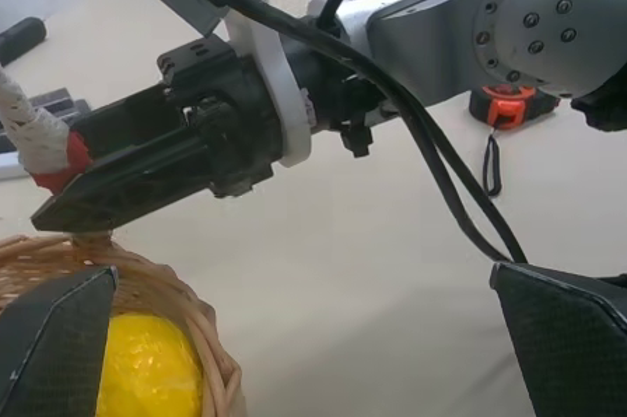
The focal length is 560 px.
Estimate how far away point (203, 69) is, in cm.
20.8
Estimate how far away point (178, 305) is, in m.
0.234
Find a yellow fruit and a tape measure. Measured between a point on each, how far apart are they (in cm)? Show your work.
Yellow fruit: at (150, 388), depth ≈ 21.0 cm
Tape measure: at (504, 107), depth ≈ 46.4 cm
Offset across the image ≈ 30.8 cm
Depth offset = 46.4 − 21.0 = 25.4 cm
Total distance = √(offset across the image² + depth offset²) = √(30.8² + 25.4²) = 39.9 cm
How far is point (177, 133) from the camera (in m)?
0.208
